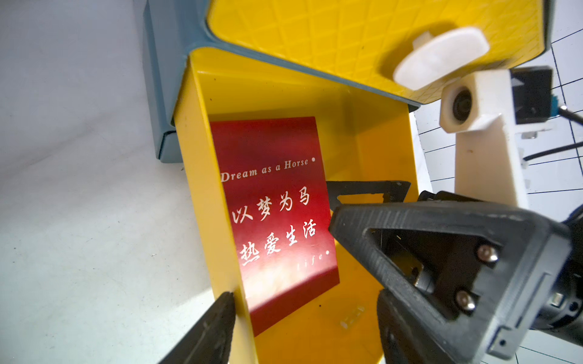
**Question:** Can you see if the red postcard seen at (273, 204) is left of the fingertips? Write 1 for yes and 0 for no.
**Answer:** 1

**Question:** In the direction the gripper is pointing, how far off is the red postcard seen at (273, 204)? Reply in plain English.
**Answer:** The approach depth from the fingertips to the red postcard seen at (273, 204) is about 0.060 m.

